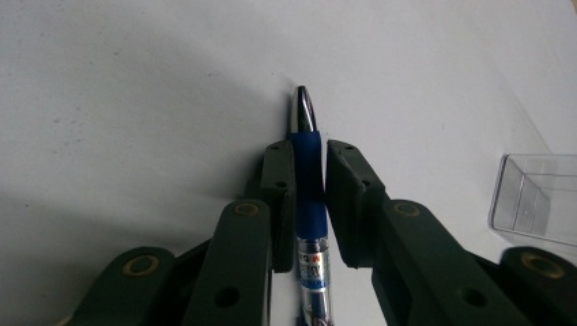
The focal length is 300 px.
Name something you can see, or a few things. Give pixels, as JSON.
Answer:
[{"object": "clear box", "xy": [538, 197]}]

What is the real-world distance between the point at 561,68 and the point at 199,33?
370mm

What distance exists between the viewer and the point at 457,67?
18.2cm

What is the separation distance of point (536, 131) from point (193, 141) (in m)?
0.310

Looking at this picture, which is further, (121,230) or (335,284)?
(335,284)

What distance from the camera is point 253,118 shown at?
0.104 meters

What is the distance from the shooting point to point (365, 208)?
7.8 centimetres

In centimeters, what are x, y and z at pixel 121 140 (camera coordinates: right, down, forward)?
(-4.6, -0.6, 8.1)

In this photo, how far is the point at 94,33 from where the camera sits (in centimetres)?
7.6

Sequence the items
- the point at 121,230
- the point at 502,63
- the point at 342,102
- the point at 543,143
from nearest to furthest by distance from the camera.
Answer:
the point at 121,230
the point at 342,102
the point at 502,63
the point at 543,143

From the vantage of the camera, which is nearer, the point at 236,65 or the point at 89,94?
the point at 89,94

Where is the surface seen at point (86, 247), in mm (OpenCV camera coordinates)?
(-53, 22, 77)

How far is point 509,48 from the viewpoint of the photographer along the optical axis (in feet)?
0.735

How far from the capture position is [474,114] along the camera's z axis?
0.197 meters

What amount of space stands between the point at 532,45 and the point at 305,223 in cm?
28.1

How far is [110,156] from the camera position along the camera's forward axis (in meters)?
0.080

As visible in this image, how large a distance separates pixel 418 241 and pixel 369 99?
0.294 feet

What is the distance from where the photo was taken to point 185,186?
9.1 centimetres
